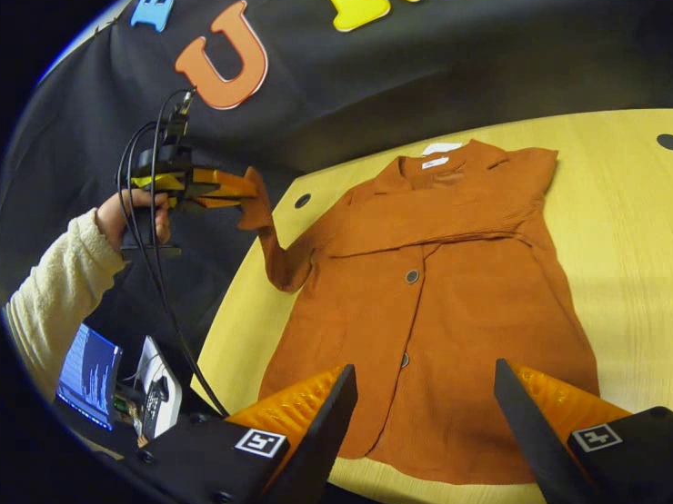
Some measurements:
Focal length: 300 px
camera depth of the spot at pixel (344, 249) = 19.6 inches
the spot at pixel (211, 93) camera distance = 23.7 inches
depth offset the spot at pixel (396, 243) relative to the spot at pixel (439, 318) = 4.3 inches
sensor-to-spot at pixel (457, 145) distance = 20.6 inches
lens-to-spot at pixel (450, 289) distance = 12.8 inches
